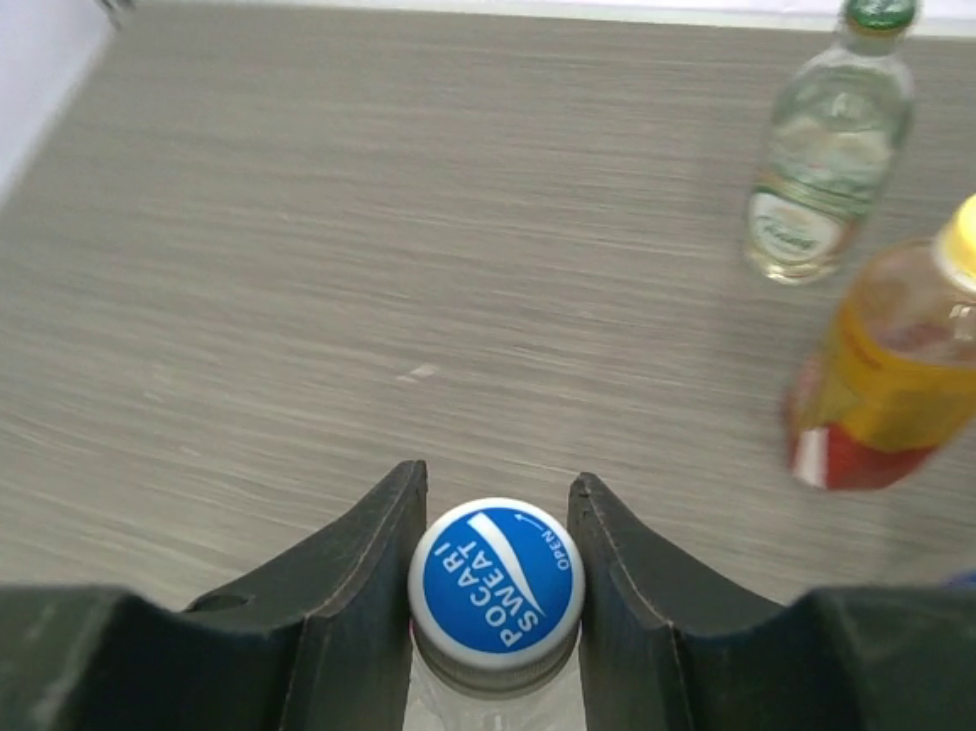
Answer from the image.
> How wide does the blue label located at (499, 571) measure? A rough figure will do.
25 millimetres.
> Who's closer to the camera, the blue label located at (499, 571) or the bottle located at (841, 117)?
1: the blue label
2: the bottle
1: the blue label
